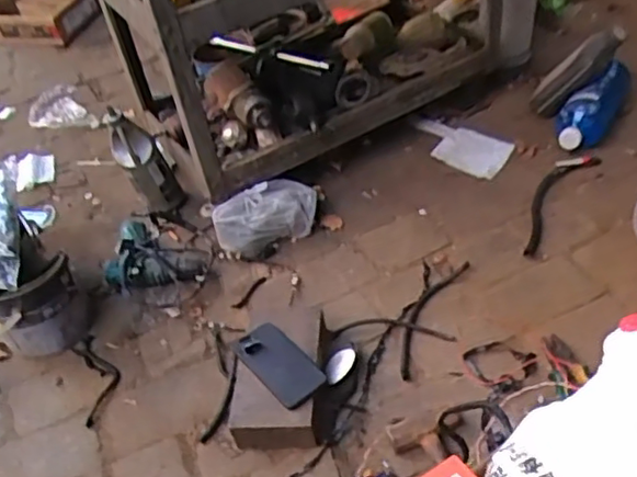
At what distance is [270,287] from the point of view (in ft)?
3.694

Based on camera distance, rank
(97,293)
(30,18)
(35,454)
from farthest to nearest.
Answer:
(30,18)
(97,293)
(35,454)

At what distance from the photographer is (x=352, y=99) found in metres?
1.306

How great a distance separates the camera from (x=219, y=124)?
1.224m

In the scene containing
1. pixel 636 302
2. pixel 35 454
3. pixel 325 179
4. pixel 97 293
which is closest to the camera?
pixel 35 454

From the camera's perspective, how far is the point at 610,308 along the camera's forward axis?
1049mm

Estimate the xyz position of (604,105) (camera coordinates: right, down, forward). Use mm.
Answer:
(579, -267, 1383)

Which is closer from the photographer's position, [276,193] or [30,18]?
[276,193]

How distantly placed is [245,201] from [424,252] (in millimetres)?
328

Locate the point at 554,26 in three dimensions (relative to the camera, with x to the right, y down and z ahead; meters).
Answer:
(0.599, -0.536, 1.749)

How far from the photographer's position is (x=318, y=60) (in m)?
1.338

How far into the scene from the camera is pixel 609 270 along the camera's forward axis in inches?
43.60

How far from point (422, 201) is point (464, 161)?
5.99 inches

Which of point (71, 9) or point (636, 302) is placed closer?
point (636, 302)

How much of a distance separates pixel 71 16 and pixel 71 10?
15 millimetres

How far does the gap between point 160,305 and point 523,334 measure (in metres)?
0.590

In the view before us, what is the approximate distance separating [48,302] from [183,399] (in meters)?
0.253

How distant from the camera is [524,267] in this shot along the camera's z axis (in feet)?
3.742

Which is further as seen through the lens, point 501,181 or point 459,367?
point 501,181

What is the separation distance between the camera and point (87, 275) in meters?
1.197

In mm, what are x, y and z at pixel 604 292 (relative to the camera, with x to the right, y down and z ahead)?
(456, 86, 1070)

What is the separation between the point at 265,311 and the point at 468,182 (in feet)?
1.679

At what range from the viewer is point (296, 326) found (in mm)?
1023
